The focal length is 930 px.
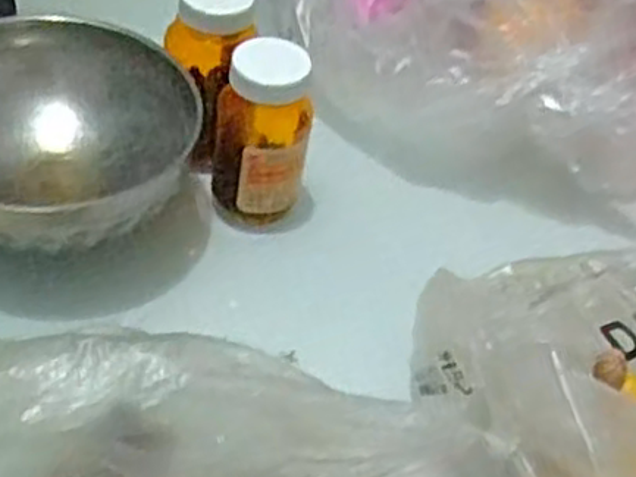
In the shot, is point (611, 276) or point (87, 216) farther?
point (611, 276)

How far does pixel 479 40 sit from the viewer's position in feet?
1.744

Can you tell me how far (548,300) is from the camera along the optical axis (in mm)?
468

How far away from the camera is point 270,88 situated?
1.525 feet

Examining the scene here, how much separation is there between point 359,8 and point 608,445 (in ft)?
1.176

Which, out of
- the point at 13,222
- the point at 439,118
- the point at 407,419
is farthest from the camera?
the point at 439,118

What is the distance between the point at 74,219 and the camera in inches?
16.90

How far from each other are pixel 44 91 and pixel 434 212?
0.758 feet

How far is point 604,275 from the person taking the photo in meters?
0.480

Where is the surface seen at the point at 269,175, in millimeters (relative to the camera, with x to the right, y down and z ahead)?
(-26, -33, 499)

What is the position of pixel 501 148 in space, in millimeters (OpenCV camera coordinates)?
(101, -49, 537)

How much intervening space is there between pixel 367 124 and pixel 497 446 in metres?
0.244

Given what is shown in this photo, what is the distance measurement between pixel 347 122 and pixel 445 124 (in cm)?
5.7

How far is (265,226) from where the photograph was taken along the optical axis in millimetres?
525

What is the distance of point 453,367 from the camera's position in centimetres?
41.2

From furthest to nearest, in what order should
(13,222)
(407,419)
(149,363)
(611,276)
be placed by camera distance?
(611,276) > (13,222) > (407,419) > (149,363)

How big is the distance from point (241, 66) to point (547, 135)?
175 mm

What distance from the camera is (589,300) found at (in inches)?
18.64

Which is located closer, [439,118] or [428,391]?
[428,391]

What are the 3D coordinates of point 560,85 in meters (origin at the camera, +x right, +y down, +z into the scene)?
(0.127, -0.080, 0.515)

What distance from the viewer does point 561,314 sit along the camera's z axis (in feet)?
1.532

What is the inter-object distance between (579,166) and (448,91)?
8.2cm

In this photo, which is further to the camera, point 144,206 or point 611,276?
point 611,276
